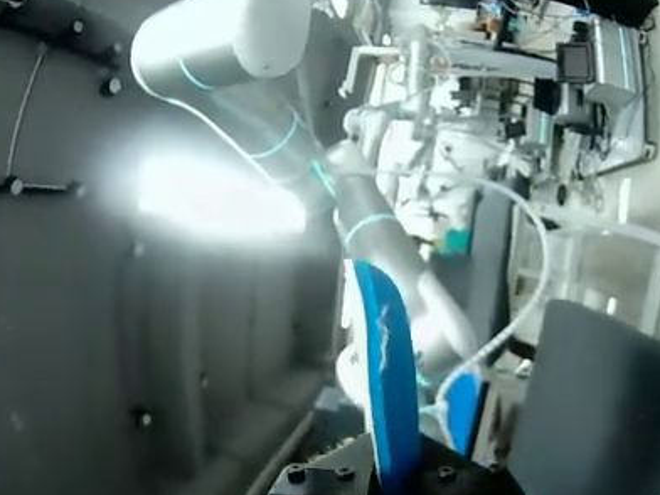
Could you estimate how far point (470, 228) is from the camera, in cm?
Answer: 260.5 centimetres
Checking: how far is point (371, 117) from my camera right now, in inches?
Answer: 51.7 inches
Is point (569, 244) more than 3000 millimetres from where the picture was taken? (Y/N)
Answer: N
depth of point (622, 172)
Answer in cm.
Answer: 139.1 centimetres
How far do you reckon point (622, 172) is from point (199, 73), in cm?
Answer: 197.4 centimetres
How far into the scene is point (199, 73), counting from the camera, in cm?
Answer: 31.2 centimetres
